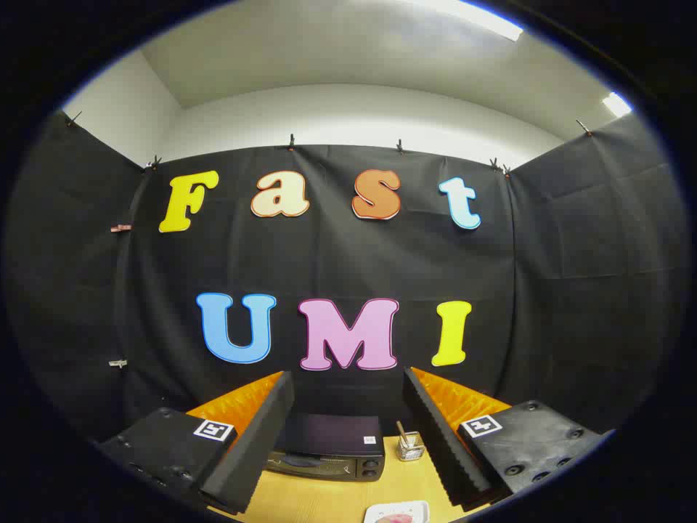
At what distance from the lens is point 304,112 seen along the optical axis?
3.588 ft

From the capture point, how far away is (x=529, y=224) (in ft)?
3.05

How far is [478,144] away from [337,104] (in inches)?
36.33

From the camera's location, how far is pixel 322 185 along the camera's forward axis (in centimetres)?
93.3

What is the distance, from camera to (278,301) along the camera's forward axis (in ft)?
2.66

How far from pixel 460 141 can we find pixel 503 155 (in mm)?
351

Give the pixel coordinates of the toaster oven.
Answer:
(328, 456)

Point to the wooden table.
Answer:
(343, 497)

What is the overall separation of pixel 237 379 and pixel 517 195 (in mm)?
1669

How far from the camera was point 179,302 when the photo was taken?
2.508 ft

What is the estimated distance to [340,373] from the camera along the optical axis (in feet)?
2.52

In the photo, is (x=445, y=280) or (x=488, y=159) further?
(x=488, y=159)

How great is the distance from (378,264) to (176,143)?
1.44 meters

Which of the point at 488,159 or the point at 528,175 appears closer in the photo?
the point at 528,175

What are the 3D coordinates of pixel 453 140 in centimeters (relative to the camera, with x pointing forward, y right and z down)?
(115.3, 62.3, -84.0)

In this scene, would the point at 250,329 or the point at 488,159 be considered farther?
the point at 488,159

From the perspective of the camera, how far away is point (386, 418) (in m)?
0.73

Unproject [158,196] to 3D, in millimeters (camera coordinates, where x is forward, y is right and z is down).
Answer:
(850, -931, -380)

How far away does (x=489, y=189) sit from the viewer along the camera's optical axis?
1033 mm
